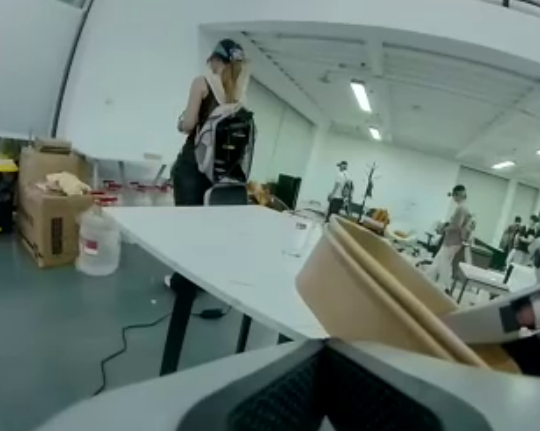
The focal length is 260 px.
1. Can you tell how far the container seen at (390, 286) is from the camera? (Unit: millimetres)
~117 millimetres.
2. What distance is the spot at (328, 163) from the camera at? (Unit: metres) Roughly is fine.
~5.28 metres.
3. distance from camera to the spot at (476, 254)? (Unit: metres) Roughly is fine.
~3.47 metres.
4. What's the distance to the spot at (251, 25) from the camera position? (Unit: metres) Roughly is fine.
~2.65 metres.
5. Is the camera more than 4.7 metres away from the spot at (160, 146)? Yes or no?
No.
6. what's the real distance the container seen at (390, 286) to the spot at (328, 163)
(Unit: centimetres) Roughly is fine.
~540 centimetres.
